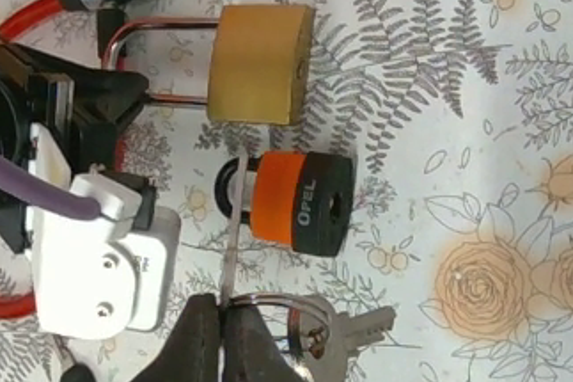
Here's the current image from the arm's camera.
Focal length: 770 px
In camera terms, the target is the small orange-and-black lock seen at (297, 183): what left/right, up/down and forward/back move should the brass padlock seen at (261, 52) make to get there?
right: 1.5 centimetres, down: 6.1 centimetres, back: 1.1 centimetres
Hey, can you tell me if the small orange-and-black lock is narrower than 8 centimetres? Write 1 for yes and 0 for no.
1
